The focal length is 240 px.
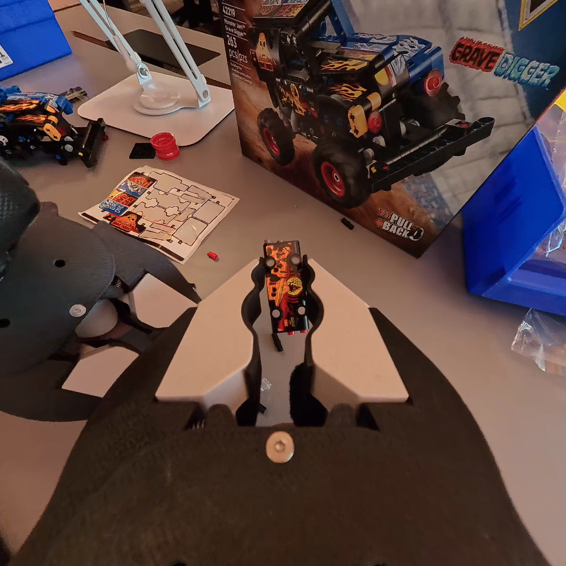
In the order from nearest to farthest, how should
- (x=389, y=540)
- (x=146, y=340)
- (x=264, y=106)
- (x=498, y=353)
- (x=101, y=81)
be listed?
1. (x=389, y=540)
2. (x=146, y=340)
3. (x=498, y=353)
4. (x=264, y=106)
5. (x=101, y=81)

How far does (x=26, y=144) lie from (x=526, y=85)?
1.580 feet

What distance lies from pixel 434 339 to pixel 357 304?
150 mm

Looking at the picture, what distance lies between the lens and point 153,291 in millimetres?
139

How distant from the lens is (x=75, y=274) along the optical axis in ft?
0.370

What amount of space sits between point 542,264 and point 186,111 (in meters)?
0.473

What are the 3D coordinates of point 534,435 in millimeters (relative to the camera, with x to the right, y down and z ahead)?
(177, 108, 168)

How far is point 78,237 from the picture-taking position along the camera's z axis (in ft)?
0.378

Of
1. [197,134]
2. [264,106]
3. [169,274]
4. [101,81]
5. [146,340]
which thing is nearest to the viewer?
[169,274]

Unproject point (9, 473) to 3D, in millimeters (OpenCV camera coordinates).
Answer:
(-182, 127, 159)

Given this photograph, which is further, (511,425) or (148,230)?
(148,230)

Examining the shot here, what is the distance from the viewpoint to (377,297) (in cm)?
22.1

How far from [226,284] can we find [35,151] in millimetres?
429

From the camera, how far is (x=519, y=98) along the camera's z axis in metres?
0.126

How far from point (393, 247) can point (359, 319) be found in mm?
190

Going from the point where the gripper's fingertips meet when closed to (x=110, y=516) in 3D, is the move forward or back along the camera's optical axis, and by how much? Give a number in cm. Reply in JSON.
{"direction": "back", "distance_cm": 11.2}

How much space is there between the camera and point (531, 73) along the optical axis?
4.65 inches

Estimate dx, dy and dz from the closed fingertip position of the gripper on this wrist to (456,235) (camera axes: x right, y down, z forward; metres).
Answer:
(0.186, -0.036, 0.103)

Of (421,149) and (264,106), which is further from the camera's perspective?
(264,106)

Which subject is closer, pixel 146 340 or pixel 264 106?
pixel 146 340

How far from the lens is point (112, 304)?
0.480ft

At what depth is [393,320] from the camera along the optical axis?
0.211m

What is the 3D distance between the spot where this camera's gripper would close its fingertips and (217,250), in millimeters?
119

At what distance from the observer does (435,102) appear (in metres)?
0.150

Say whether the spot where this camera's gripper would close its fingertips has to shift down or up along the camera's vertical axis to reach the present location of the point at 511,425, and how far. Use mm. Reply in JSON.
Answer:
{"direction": "down", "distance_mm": 117}

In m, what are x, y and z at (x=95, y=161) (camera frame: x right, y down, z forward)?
(-0.246, -0.159, 0.312)

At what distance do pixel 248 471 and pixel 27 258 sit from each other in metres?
0.128
